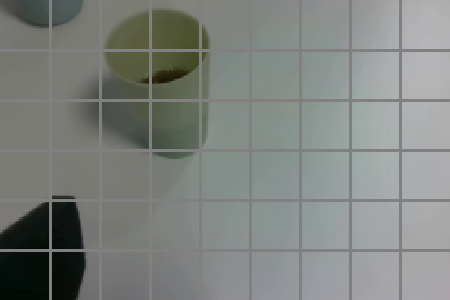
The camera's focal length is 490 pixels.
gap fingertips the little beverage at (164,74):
11 inches.
